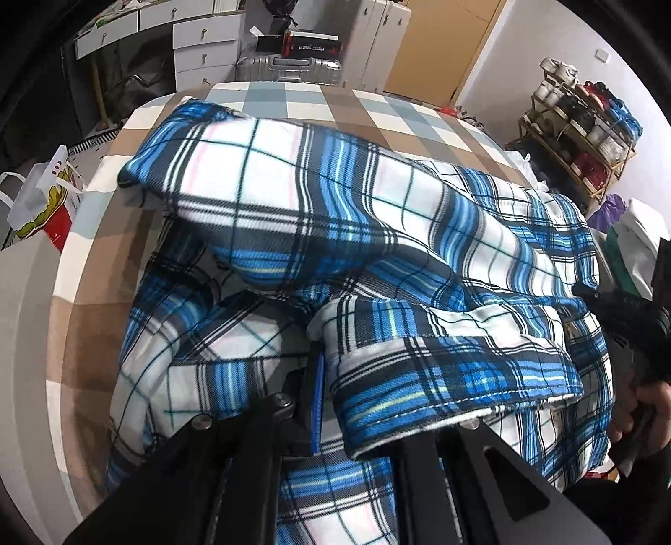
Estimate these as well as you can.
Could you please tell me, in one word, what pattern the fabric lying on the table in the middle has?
Plaid
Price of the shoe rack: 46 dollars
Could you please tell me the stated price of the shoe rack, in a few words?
46 dollars
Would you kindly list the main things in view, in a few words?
Shirt, table, shoe rack, suitcase, drawers, bag, grippers
Please report the distance between the lens and point (346,215). Give it in centimetres. Round it.
12 centimetres
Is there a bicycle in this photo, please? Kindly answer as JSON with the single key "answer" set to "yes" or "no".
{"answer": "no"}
